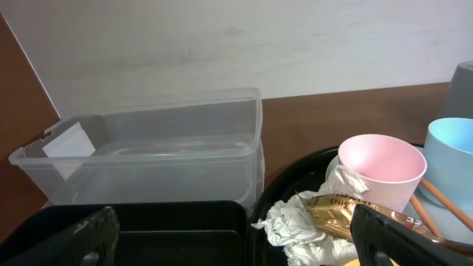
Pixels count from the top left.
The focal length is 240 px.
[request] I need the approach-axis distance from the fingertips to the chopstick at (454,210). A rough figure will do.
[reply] About 4 inches
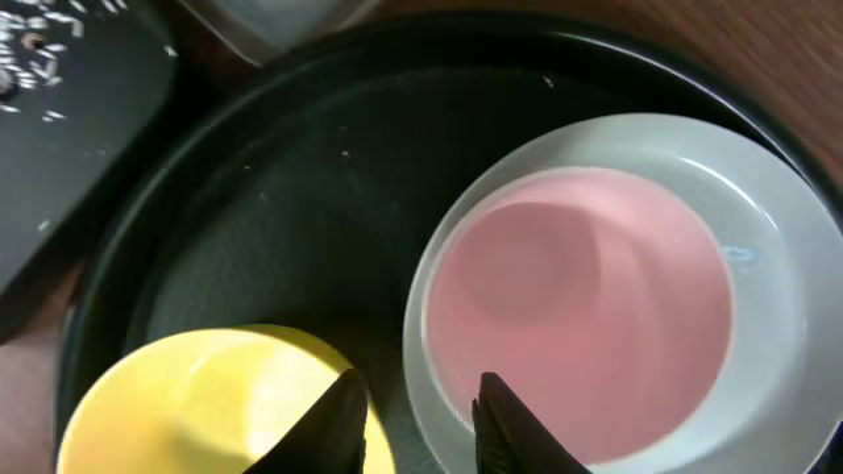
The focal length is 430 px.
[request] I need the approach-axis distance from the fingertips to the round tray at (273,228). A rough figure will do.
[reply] About 4 inches
